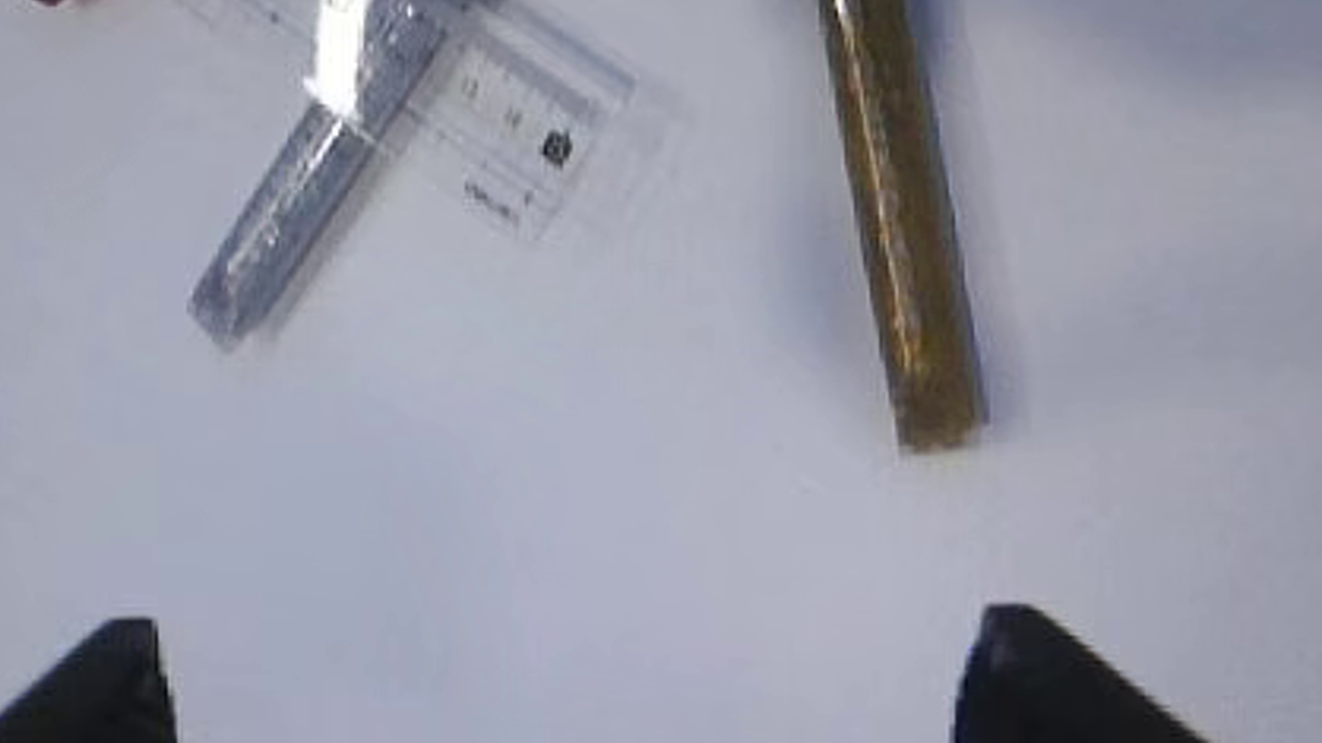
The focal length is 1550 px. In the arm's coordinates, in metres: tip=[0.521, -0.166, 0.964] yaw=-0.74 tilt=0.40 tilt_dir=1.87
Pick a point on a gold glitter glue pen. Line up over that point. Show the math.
Gold glitter glue pen: at (874, 67)
Going straight down, the gripper lands at: (858, 269)
Gap right in the picture ~ 0.002 m
Gap up in the picture ~ 0.036 m
Picture right, in the arm's axes = (cos(yaw), sin(yaw)) = (cos(-0.74), sin(-0.74)) = (0.738, -0.674)
Picture up, in the arm's axes = (-sin(yaw), cos(yaw)) = (0.674, 0.738)
Move = gap right * picture right + gap up * picture up = 0.002 * (0.738, -0.674) + 0.036 * (0.674, 0.738) = (0.026, 0.025) m
Goal = tip + move = (0.521, -0.166) + (0.026, 0.025) = (0.547, -0.141) m
Distance to move = sqrt(0.026**2 + 0.025**2) = 0.036 m
Lined up to begin with (within 0.02 m)? 0.036 >= 0.02, so no
